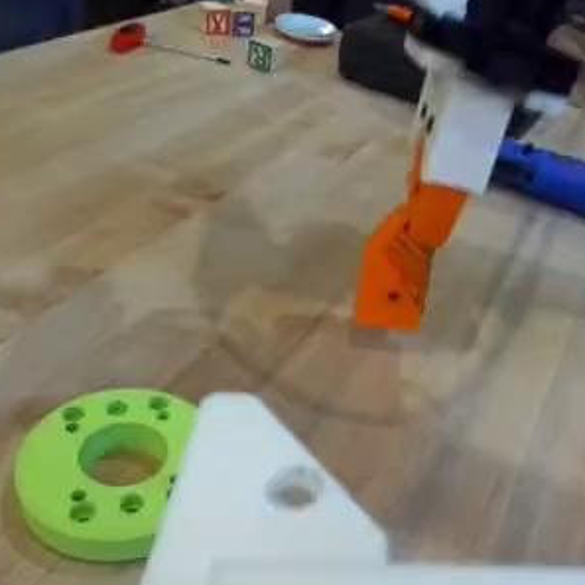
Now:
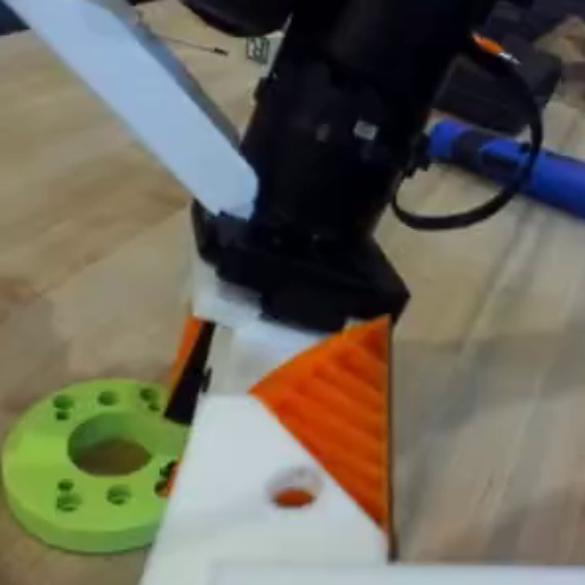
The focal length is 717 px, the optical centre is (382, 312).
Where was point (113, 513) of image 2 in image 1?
[125, 521]
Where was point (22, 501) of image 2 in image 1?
[35, 512]
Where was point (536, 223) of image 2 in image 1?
[541, 225]
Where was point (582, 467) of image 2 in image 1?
out of view
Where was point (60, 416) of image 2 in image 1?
[69, 427]
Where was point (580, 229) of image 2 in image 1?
out of view
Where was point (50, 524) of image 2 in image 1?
[62, 534]
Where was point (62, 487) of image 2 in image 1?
[74, 497]
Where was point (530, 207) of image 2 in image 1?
[535, 209]
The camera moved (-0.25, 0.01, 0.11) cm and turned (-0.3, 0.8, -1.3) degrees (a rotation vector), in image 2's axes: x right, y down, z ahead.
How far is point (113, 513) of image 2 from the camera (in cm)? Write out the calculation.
Same point in image 1: (125, 521)
Lens distortion: small
Without the rotation = (125, 521) rotated by (0.3, -0.8, 1.3) degrees = (109, 512)
Parallax in x = 109 − 113 = -4 px, too small to triangulate
Depth ≈ 29.5 cm
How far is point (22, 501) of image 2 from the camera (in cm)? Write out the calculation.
Same point in image 1: (35, 512)
Lens distortion: small
Without the rotation = (35, 512) rotated by (0.3, -0.8, 1.3) degrees = (19, 501)
Parallax in x = 19 − 22 = -3 px, too small to triangulate
Depth ≈ 29.3 cm
